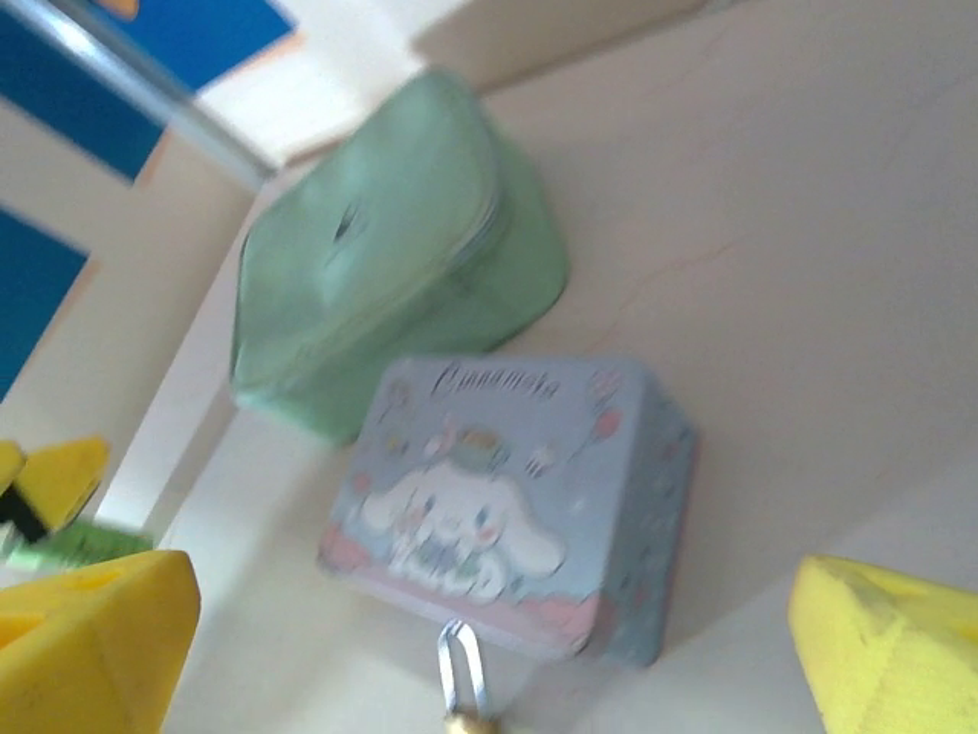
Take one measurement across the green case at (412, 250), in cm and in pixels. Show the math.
True size ≈ 27.4 cm
Opposite edges: (235, 399), (525, 156)
Apparent size = √((525 - 235)² + (399 - 156)²) = 378 px
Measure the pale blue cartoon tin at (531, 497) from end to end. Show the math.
True size ≈ 18.0 cm
Opposite edges: (352, 466), (679, 524)
Apparent size = √((679 - 352)² + (524 - 466)²) = 332 px
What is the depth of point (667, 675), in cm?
27.1
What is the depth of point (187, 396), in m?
0.697
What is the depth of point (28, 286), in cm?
69.1
